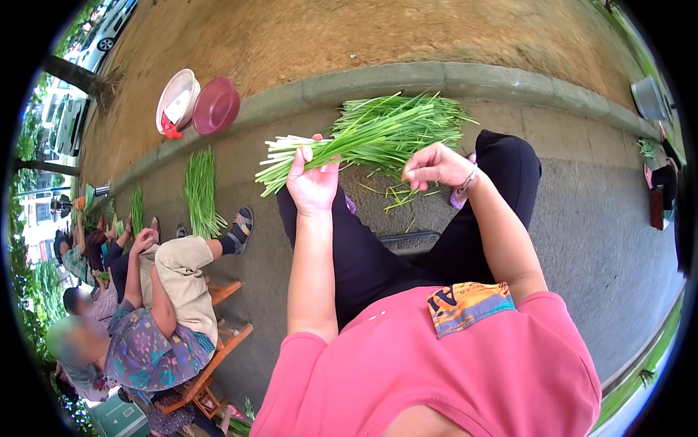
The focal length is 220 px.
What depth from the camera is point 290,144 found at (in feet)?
1.169

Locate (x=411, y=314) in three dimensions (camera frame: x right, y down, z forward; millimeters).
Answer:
(80, 122, 269)

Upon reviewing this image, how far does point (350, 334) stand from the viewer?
0.903 ft

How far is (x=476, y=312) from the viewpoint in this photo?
0.207 metres

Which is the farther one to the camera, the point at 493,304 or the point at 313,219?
the point at 313,219

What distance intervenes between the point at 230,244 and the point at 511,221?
99.5 cm

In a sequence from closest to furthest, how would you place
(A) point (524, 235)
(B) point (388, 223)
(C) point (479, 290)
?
(C) point (479, 290)
(A) point (524, 235)
(B) point (388, 223)

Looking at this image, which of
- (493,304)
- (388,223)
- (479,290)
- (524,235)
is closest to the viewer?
(493,304)

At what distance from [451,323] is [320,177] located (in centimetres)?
29.2

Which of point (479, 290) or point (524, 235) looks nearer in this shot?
point (479, 290)

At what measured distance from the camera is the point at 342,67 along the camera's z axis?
2.363ft

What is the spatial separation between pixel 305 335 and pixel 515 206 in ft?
1.290

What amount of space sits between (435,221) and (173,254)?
956mm

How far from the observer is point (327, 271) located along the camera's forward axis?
356 millimetres

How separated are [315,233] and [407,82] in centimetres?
60.3

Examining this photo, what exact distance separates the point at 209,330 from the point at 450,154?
90.6 cm

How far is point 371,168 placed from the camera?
825 mm

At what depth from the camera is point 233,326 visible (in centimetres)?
104.6

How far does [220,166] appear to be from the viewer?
0.965m

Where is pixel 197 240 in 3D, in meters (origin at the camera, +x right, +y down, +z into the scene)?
(-0.555, 0.070, 0.672)

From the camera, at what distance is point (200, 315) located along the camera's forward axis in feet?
2.032

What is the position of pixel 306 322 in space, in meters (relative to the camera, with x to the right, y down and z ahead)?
(-0.068, 0.156, 0.317)
